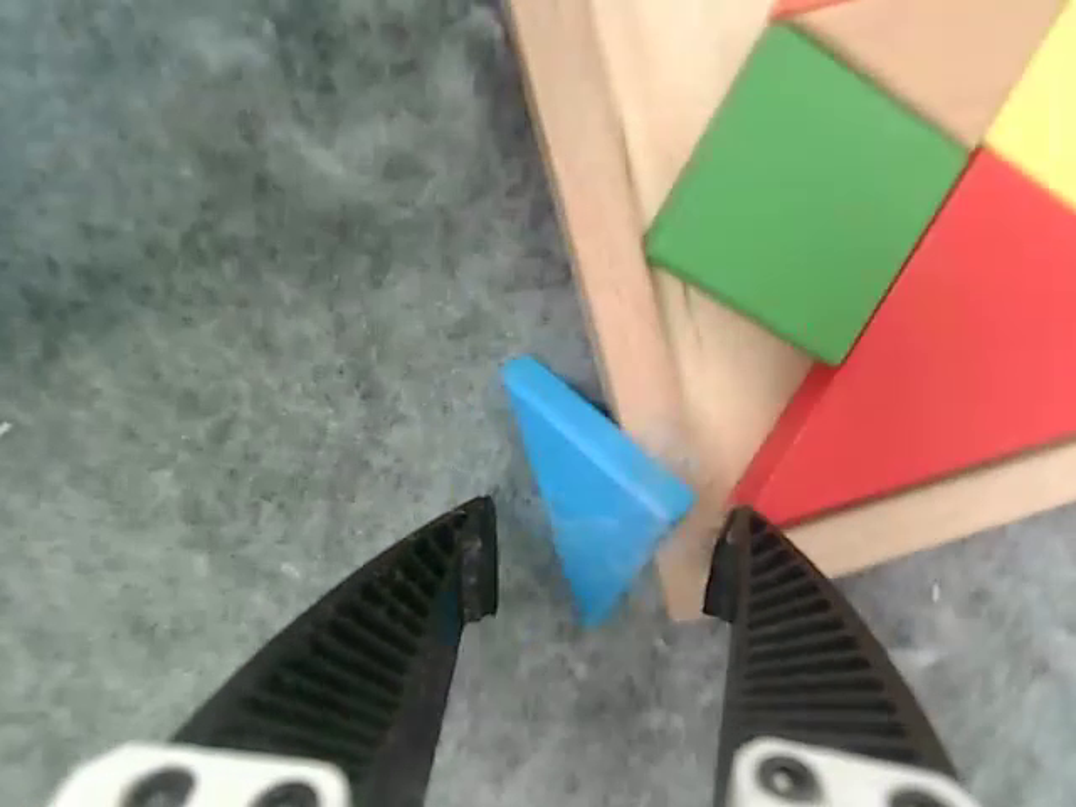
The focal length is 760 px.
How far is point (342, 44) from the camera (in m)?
0.113
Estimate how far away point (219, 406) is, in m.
0.124
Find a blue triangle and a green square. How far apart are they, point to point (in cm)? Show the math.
Blue triangle: at (582, 464), depth ~ 12.3 cm
Green square: at (807, 187), depth ~ 11.7 cm
Difference across the image ~ 5.5 cm
Depth difference = 12.3 - 11.7 = 0.6 cm
Straight-line distance = sqrt(difference across the image**2 + depth difference**2) = sqrt(5.5**2 + 0.6**2) = 5.5 cm
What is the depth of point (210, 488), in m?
0.126
